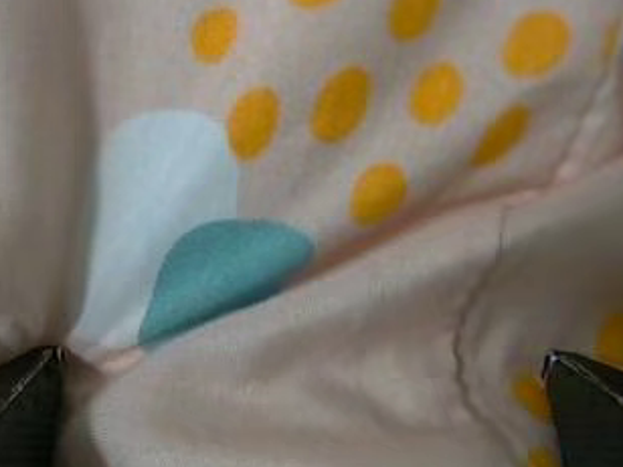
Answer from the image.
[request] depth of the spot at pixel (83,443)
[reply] The camera is 9.6 cm from the spot at pixel (83,443).
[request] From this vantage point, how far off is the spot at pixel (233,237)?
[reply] Maybe 10.0 cm.
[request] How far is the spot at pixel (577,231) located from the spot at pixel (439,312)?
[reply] It comes to 2.0 cm.
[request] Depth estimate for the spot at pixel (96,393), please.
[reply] Depth: 9.9 cm.
